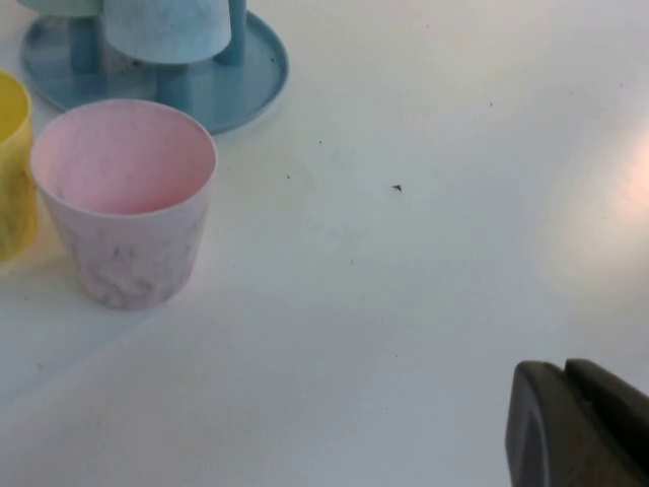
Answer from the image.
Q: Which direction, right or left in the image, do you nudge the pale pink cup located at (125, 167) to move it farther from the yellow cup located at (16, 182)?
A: right
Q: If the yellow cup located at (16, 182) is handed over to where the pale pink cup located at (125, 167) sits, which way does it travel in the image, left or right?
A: right
